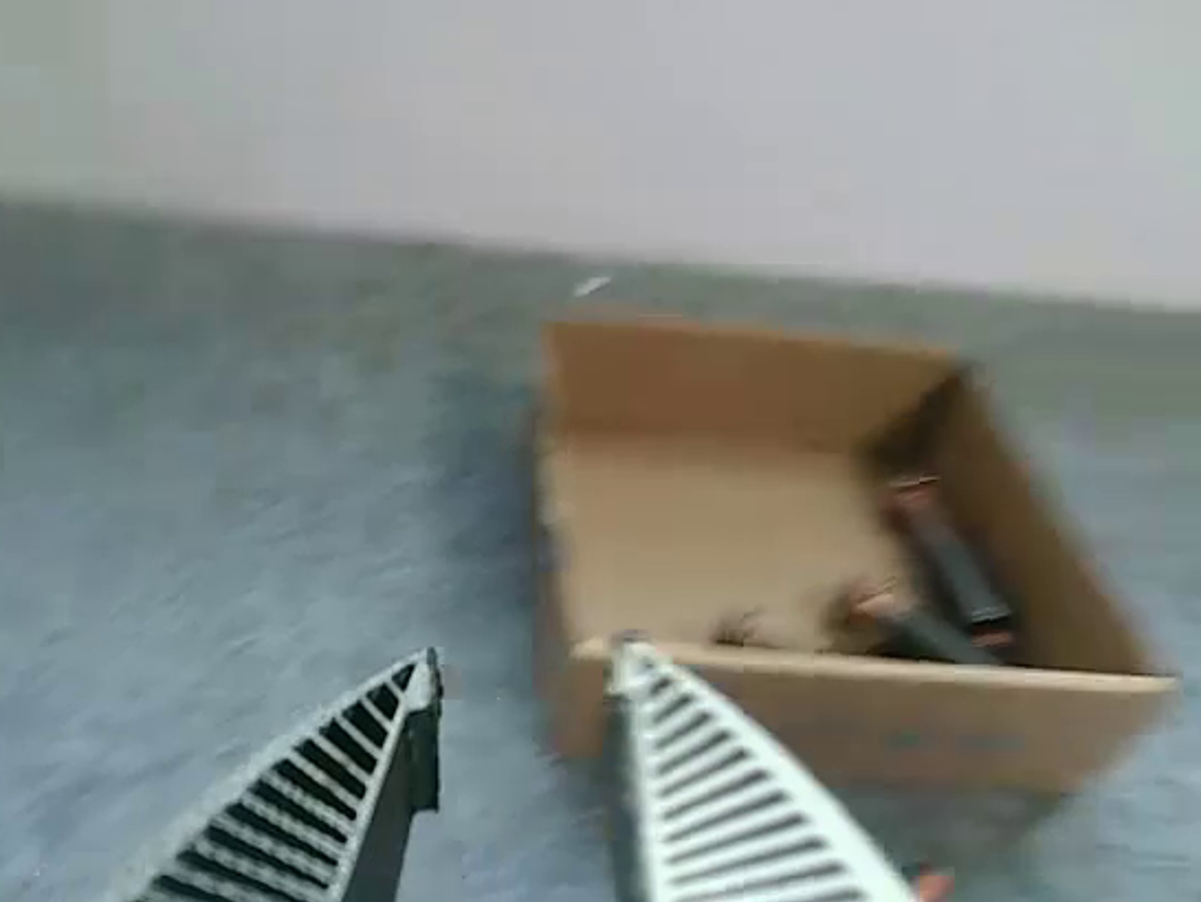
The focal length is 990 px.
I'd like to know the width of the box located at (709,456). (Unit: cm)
15.7 centimetres
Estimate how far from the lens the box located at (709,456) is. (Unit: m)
0.371 metres
